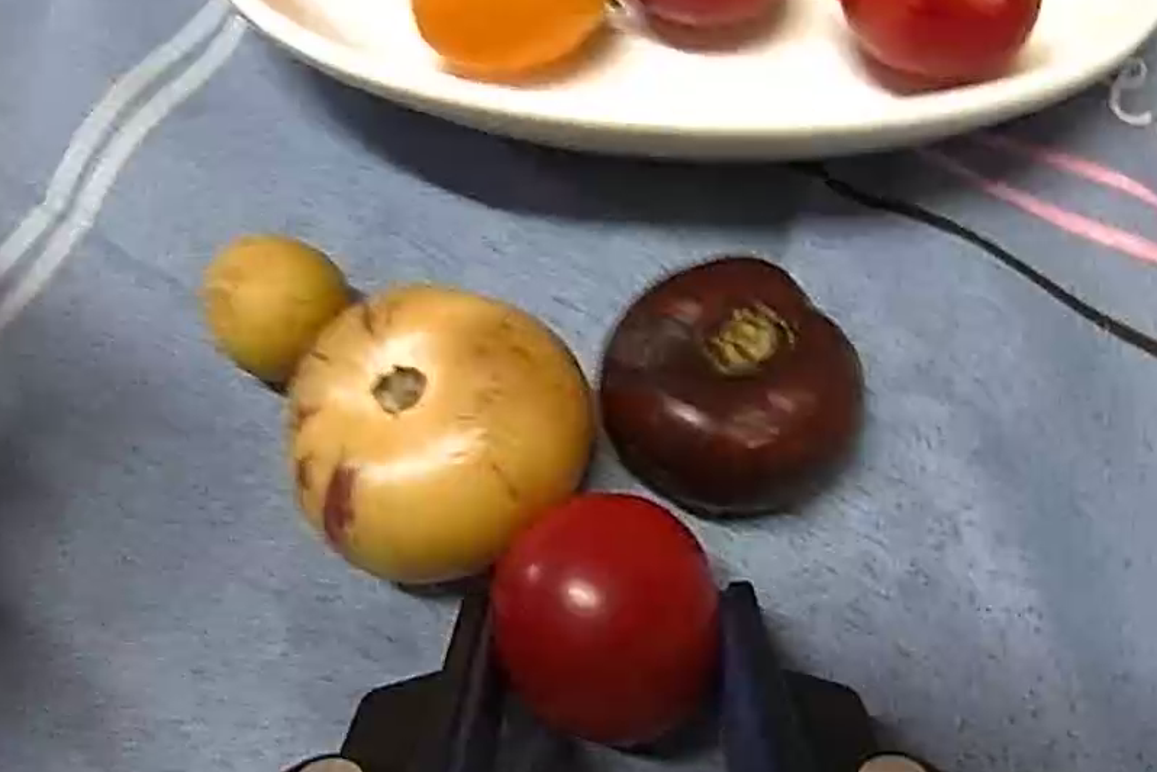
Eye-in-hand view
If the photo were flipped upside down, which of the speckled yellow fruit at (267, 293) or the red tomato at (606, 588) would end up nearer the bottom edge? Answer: The speckled yellow fruit.
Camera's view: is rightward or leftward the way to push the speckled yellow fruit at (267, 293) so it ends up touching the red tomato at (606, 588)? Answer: Rightward.
